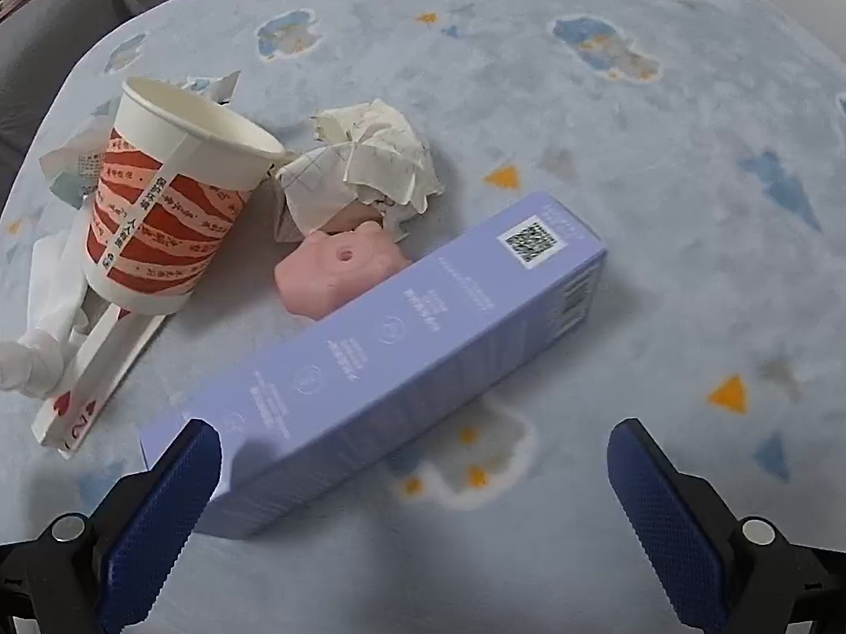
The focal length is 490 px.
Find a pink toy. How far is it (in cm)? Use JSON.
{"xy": [326, 272], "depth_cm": 16.6}
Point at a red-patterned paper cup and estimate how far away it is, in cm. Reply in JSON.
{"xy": [185, 162], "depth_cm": 14.5}
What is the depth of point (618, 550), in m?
0.130
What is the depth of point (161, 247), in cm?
16.0
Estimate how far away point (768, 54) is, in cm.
24.6
